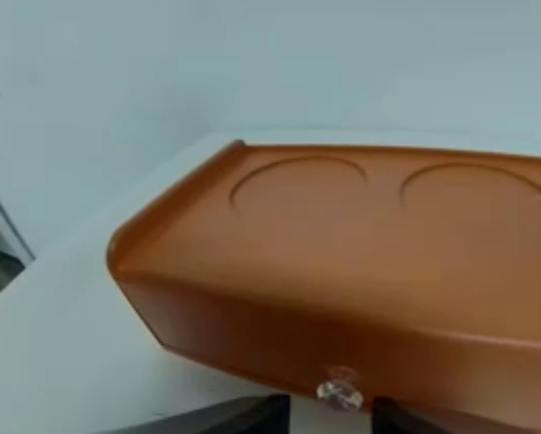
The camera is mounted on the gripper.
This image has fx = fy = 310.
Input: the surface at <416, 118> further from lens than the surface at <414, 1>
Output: yes
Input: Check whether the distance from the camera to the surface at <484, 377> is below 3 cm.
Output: no
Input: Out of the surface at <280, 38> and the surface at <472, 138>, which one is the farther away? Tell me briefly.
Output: Probably the surface at <280, 38>.
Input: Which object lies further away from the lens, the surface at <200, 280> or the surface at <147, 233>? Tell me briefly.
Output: The surface at <147, 233> is the farther one.
